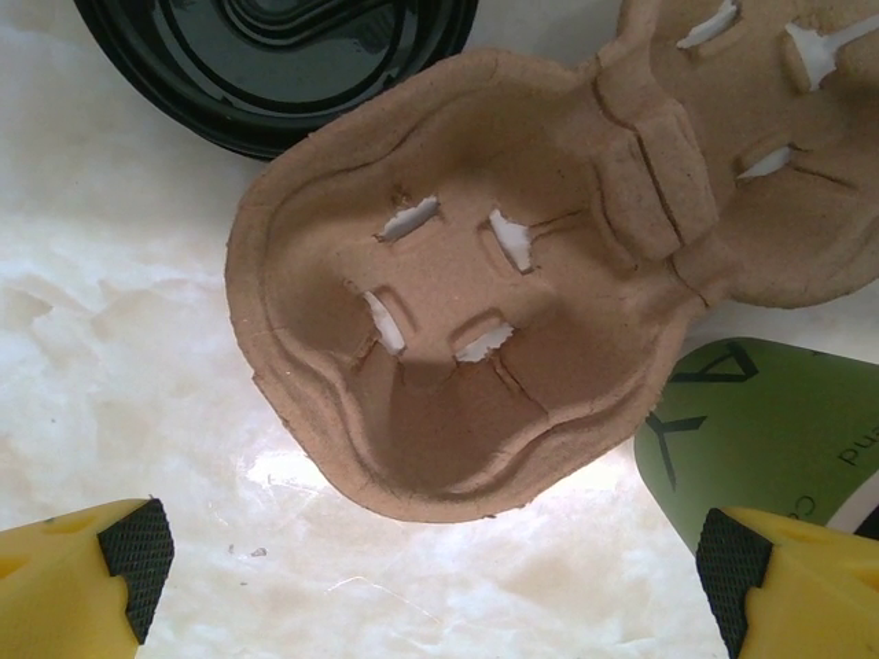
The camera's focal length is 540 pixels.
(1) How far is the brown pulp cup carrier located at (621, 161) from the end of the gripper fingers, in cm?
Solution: 9.4 centimetres.
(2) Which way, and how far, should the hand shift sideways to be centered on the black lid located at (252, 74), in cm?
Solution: Left by 4.7 centimetres.
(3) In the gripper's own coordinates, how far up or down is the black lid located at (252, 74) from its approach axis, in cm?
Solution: Up by 7.1 centimetres.
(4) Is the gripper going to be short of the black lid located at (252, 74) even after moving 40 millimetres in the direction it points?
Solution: Yep.
